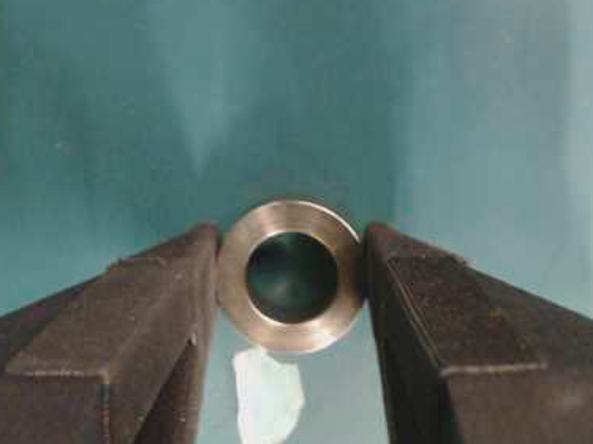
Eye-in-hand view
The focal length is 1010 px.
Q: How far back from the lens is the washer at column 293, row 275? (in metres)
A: ~0.174 m.
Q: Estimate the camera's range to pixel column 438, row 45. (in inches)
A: ~6.4 in.
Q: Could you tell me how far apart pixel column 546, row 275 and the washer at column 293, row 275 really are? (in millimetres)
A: ~43 mm.
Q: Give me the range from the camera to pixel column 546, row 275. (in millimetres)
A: ~170 mm.
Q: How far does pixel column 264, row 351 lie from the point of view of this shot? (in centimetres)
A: ~17.3 cm.
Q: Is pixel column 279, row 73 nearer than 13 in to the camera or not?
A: Yep.
